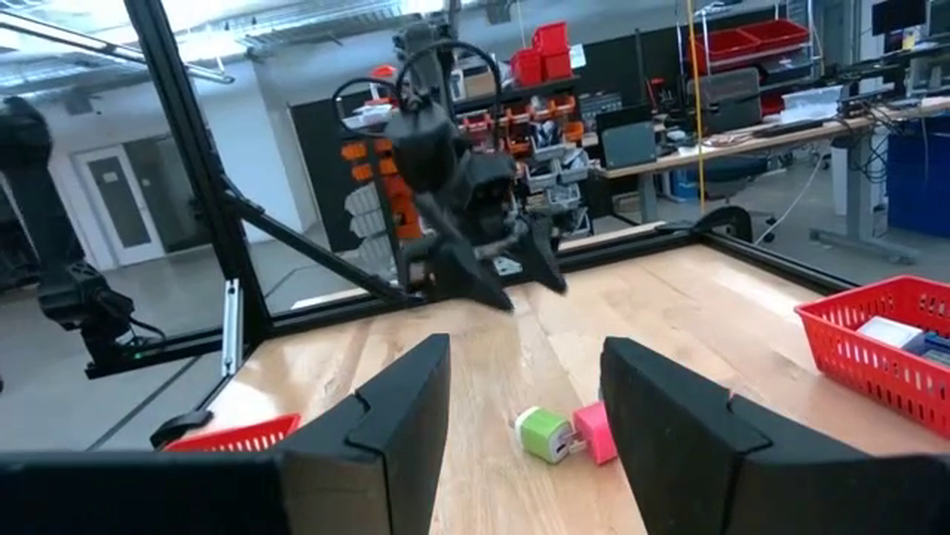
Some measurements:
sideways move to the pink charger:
7.1cm to the right
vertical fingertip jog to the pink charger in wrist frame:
16.9cm down
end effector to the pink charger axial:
18.9cm
